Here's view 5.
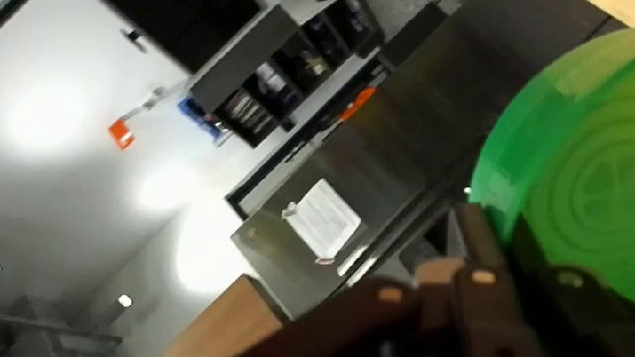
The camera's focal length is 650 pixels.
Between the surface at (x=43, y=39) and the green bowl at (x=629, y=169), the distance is 4.45 metres.
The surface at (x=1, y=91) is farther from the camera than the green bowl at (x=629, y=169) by 4.07 metres.
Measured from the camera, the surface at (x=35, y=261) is 5.39 metres away.
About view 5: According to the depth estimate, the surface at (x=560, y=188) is 0.19 metres from the camera.
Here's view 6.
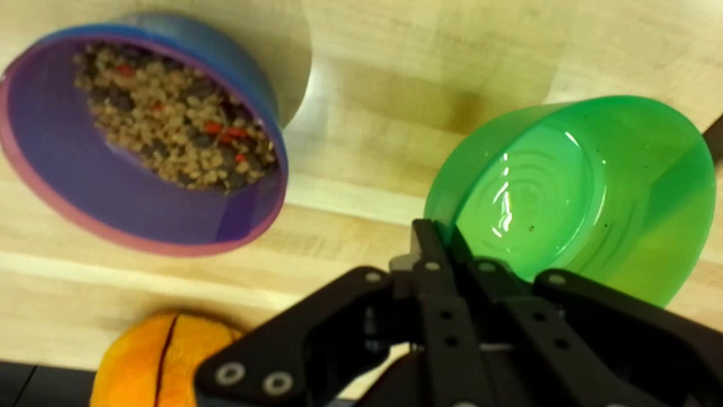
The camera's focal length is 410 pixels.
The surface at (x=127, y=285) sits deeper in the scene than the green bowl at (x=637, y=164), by 0.17 metres.
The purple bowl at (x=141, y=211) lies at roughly 0.23 metres from the camera.
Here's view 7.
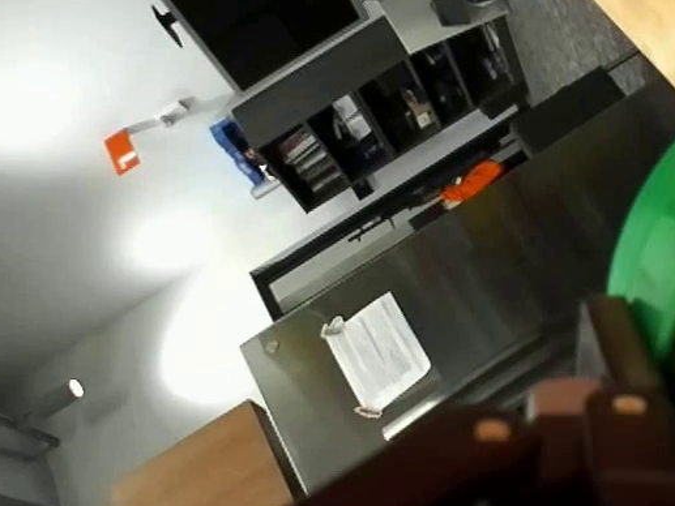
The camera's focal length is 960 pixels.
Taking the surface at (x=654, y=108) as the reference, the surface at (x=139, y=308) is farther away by 3.09 metres.
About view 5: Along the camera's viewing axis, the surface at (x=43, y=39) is 4.18 metres out.
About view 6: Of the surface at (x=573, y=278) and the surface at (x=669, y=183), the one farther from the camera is the surface at (x=669, y=183).
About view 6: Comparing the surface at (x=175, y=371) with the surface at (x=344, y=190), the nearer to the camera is the surface at (x=344, y=190).
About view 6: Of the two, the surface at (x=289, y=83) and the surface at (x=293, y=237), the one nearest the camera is the surface at (x=289, y=83).
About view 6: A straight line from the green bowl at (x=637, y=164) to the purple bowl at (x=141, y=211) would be 0.25 metres long.
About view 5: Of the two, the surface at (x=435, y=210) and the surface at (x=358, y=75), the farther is the surface at (x=358, y=75).
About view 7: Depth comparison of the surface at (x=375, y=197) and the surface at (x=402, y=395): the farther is the surface at (x=375, y=197).
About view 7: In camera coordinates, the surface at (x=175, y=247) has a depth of 5.78 metres.
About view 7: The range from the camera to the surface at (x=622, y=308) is 0.15 metres.
